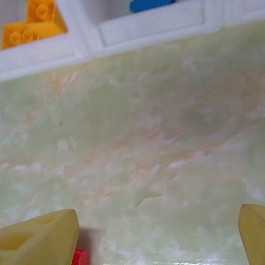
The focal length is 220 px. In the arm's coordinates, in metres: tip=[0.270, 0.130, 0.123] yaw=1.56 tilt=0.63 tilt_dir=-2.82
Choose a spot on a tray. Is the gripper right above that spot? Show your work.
Tray: at (152, 25)
Going straight down, the gripper lands at: (185, 189)
Gap right in the picture ≈ -0.017 m
Gap up in the picture ≈ 0.142 m
Picture right, in the arm's axes = (cos(yaw), sin(yaw)) = (cos(1.56), sin(1.56)) = (0.011, 1.000)
Picture up, in the arm's axes = (-sin(yaw), cos(yaw)) = (-1.000, 0.011)
Move = gap right × picture right + gap up × picture up = -0.017 × (0.011, 1.000) + 0.142 × (-1.000, 0.011) = (-0.142, -0.015) m
New position = tip + move = (0.270, 0.130) + (-0.142, -0.015) = (0.128, 0.115) m
Length of the move = √((-0.142)² + (-0.015)²) = 0.143 m
Lined up (within 0.02 m)? 0.143 ≥ 0.02, so no
